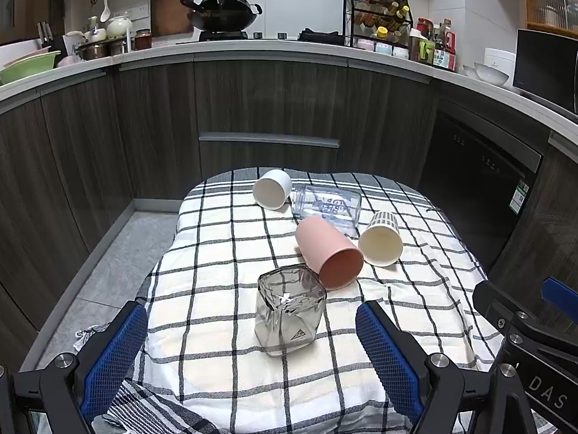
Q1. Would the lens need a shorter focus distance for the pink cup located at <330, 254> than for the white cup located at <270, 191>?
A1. yes

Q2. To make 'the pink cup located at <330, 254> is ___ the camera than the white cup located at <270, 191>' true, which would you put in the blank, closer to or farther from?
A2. closer to

